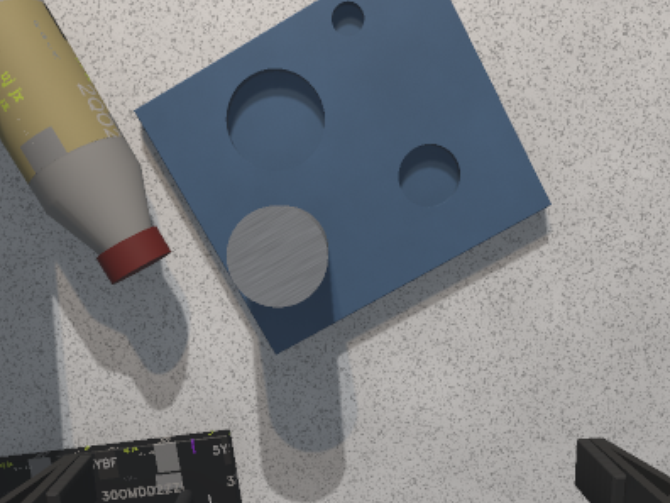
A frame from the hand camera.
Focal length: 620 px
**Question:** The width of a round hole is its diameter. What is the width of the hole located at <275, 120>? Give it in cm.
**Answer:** 4.5 cm

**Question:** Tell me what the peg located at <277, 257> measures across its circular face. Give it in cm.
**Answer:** 4.0 cm

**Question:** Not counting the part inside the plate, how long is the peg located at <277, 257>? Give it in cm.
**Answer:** 4.5 cm

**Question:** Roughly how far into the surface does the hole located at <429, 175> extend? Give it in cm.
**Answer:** 0.6 cm

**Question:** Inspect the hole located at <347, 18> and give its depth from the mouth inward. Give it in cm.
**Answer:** 0.5 cm

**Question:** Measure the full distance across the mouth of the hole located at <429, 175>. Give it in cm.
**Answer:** 2.8 cm

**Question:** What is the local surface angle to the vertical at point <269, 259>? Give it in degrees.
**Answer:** 90°

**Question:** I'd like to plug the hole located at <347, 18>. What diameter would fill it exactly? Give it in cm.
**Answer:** 1.4 cm

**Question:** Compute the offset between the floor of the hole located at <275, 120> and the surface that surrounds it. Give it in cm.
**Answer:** 0.6 cm

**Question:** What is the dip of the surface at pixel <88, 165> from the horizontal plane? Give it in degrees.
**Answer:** 25°

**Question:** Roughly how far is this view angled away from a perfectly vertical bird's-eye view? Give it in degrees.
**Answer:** 4°

